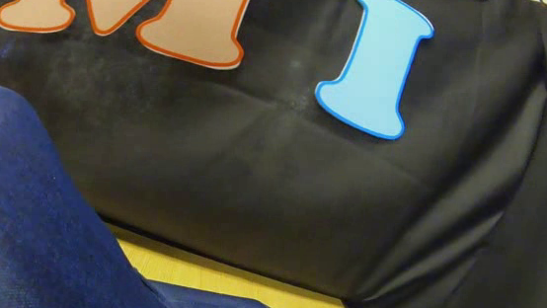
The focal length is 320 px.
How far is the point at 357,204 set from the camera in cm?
54.1

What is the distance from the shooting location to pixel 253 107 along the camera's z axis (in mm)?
464

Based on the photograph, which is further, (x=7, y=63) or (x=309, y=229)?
(x=309, y=229)

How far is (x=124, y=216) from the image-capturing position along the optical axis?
45.9 cm

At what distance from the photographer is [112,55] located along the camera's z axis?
389mm

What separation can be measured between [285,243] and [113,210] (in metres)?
0.304

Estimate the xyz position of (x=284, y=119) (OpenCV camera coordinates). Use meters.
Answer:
(0.019, -0.059, 0.480)

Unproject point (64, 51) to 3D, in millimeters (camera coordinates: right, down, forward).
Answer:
(-278, -188, 364)

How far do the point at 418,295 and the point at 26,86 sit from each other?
896 mm

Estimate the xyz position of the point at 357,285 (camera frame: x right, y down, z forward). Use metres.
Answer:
(0.192, 0.297, 0.599)

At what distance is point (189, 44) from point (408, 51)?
1.173 ft

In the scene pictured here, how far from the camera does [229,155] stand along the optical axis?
0.473m

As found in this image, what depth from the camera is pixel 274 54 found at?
0.452m

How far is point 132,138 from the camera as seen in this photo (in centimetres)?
43.1

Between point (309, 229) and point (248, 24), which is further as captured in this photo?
point (309, 229)

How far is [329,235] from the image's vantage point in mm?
547

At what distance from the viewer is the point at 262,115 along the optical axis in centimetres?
47.1

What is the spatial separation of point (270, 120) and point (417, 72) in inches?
11.31

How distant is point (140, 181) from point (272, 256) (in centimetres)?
27.5

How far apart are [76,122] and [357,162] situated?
44.7cm

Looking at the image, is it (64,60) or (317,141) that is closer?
(64,60)
